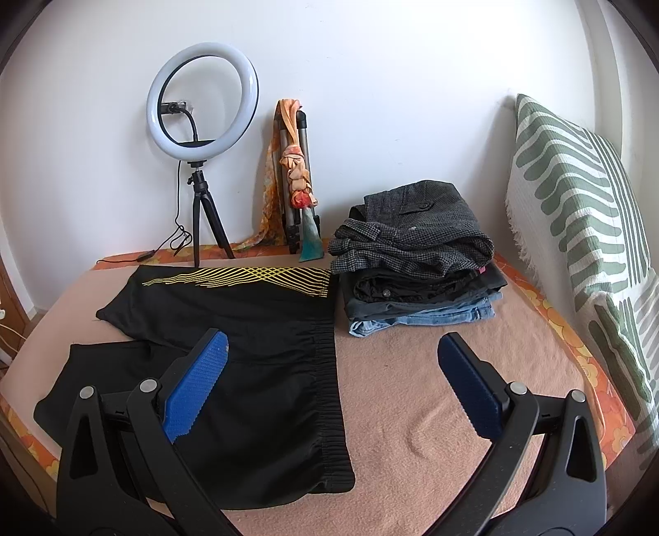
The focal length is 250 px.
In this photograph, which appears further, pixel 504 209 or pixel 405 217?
pixel 504 209

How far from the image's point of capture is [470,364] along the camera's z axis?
75mm

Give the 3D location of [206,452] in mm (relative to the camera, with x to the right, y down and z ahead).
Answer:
(-124, 193, 178)

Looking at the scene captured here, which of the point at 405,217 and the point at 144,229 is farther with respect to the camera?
the point at 144,229

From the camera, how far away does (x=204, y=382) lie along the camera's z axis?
79mm

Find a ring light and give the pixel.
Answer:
(203,97)

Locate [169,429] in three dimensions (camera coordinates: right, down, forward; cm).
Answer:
(-4.7, 4.9, 5.0)

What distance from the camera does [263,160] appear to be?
54.2 centimetres

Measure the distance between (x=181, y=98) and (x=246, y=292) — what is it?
1.608 ft

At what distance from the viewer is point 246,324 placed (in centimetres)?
34.2

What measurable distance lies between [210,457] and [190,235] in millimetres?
567

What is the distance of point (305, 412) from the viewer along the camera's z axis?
22.3 cm

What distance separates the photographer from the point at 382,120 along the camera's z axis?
0.509 m

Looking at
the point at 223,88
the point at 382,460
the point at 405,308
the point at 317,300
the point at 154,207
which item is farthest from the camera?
the point at 154,207

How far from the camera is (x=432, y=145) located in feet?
1.773

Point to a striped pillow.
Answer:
(585, 215)

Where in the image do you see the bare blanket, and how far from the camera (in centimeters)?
(433, 391), 25.6 centimeters

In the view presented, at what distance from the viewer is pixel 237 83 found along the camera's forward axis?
17.41 inches

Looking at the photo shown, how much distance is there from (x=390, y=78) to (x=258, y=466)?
2.274ft

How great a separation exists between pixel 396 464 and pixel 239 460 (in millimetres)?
151
